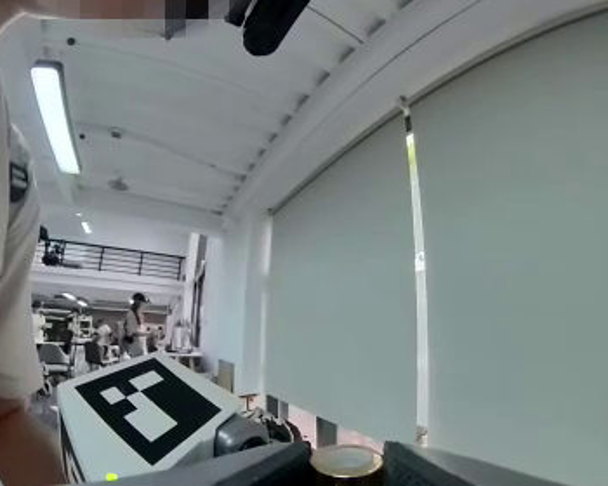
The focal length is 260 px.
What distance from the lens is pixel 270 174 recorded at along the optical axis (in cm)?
248.9

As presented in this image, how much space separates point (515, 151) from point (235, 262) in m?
2.732

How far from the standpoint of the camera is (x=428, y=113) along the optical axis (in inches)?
52.68

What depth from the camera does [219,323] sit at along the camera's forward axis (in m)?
3.198

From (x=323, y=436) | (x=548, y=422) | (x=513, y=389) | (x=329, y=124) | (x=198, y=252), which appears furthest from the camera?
(x=198, y=252)

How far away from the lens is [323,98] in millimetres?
1768

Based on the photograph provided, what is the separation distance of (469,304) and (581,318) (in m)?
0.414

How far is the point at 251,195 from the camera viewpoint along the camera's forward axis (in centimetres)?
282.8

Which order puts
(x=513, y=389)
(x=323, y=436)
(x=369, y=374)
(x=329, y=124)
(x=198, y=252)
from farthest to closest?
1. (x=198, y=252)
2. (x=329, y=124)
3. (x=323, y=436)
4. (x=369, y=374)
5. (x=513, y=389)

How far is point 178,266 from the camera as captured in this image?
499.7 cm

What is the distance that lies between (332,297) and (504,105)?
1397mm

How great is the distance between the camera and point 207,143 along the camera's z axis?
245.6cm

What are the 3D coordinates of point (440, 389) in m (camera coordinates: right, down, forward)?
(0.563, 0.591, 0.874)

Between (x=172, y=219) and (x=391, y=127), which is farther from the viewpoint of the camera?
(x=172, y=219)

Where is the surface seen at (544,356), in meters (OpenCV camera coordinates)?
(0.785, 0.327, 0.585)

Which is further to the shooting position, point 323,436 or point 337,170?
point 337,170

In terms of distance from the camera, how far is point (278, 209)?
2.768m

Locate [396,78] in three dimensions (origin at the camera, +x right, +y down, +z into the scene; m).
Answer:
(0.489, -0.971, 1.421)

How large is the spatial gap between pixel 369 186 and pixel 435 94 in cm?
64.8

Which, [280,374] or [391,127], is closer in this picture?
[391,127]

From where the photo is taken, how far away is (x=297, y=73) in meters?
1.776

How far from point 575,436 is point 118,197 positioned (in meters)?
4.377

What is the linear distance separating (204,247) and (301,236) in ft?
9.613
